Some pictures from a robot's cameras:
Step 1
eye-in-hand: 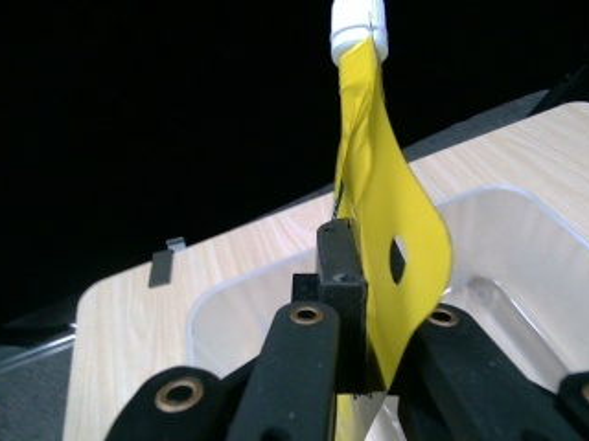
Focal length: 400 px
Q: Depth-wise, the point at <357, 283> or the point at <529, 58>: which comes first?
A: the point at <357, 283>
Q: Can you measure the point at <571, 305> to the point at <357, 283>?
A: around 0.241 meters
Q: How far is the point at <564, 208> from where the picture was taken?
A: around 0.352 meters
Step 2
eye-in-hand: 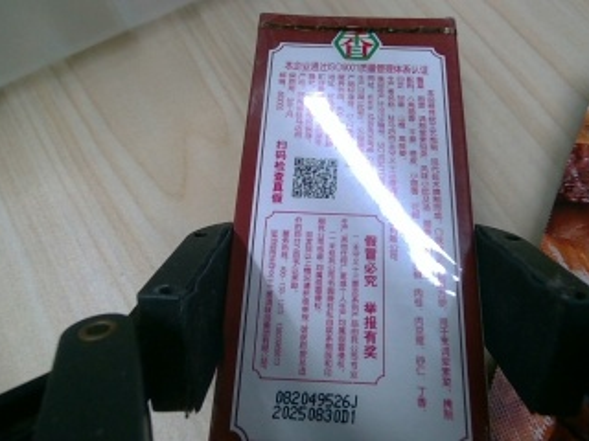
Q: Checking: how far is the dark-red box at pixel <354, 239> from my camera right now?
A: around 0.083 meters
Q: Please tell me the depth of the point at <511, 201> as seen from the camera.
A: around 0.121 meters
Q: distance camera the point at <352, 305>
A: around 0.078 meters
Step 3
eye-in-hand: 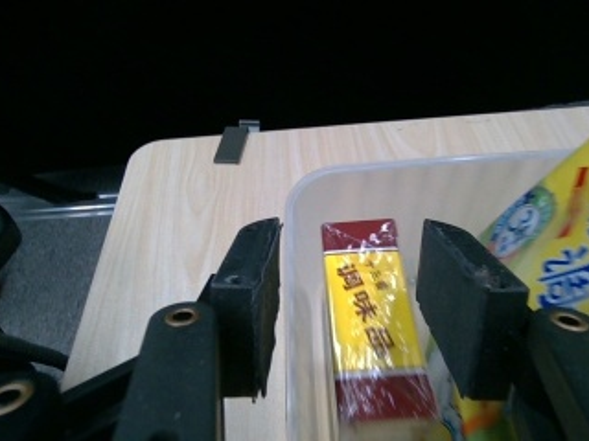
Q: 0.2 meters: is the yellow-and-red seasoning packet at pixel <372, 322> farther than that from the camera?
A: no
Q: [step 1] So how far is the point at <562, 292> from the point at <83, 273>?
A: around 1.024 meters
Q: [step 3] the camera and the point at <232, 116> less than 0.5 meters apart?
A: no
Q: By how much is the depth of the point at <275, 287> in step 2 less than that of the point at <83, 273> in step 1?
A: 0.922 meters
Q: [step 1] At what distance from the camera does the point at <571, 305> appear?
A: around 0.247 meters
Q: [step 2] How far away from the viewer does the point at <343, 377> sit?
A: around 0.074 meters
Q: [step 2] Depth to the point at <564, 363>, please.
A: around 0.063 meters
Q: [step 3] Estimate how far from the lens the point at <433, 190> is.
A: around 0.200 meters
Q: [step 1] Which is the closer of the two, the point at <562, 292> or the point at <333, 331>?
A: the point at <333, 331>
